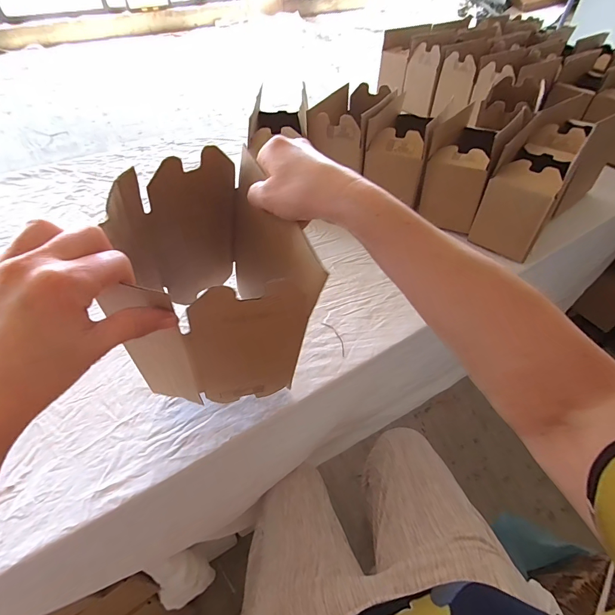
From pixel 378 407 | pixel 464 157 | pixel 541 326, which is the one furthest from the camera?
pixel 378 407

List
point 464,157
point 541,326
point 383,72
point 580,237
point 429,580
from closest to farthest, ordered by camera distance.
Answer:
point 541,326
point 429,580
point 464,157
point 580,237
point 383,72

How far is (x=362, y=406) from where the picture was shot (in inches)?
28.76

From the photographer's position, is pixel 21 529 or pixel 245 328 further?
pixel 21 529

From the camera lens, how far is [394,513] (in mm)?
575

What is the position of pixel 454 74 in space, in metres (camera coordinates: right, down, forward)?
(0.422, -0.670, 1.020)

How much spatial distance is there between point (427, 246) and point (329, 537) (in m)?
0.520

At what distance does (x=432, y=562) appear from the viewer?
0.482 meters

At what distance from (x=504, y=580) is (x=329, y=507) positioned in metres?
0.274

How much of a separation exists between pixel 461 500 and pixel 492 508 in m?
0.625

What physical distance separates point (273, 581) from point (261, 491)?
0.172 metres

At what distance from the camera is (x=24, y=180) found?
0.797 meters

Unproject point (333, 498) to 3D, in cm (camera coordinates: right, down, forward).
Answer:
(7.6, 56.0, 103.7)

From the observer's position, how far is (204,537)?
2.016 feet

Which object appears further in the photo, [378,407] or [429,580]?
[378,407]

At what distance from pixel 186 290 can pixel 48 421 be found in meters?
0.226

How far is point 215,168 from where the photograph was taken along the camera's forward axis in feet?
1.224

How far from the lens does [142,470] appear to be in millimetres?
393

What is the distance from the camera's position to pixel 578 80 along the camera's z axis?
1070 millimetres

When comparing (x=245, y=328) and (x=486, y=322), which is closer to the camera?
(x=486, y=322)

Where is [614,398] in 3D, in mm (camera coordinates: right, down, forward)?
(201, 60, 232)

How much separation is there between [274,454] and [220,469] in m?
0.103

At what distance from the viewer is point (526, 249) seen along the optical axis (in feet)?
2.083
